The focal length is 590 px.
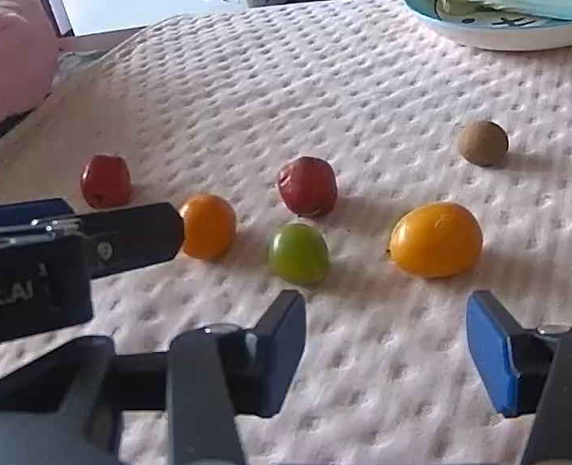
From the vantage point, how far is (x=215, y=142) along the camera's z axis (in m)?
0.40

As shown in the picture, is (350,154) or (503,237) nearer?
(503,237)

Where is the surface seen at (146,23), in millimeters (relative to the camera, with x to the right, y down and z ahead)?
(-518, -727, 2002)

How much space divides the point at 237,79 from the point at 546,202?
0.28 meters

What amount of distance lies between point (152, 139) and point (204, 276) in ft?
0.55

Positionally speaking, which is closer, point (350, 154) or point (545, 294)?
point (545, 294)

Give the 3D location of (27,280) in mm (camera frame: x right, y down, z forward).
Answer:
(-53, 11, 113)

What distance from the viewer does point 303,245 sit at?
0.26 metres

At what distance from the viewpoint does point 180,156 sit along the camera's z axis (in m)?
0.40

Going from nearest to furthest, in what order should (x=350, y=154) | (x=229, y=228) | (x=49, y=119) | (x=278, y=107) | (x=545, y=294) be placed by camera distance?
(x=545, y=294) → (x=229, y=228) → (x=350, y=154) → (x=278, y=107) → (x=49, y=119)

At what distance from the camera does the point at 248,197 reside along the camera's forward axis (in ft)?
1.11

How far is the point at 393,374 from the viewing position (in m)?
0.22

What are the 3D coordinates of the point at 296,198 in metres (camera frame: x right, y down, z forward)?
(0.005, -0.017, 0.297)

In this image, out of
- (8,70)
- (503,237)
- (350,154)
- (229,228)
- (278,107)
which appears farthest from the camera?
(8,70)

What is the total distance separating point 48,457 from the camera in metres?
0.06

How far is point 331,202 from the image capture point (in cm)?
30.1

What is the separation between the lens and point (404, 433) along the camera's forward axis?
0.651ft

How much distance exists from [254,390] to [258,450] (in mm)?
122

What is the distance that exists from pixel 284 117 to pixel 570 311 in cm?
24.6

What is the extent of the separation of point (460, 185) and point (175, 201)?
166 mm

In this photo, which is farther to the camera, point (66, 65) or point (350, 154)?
point (66, 65)

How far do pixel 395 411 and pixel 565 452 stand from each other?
152mm

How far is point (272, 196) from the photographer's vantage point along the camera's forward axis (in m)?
0.33
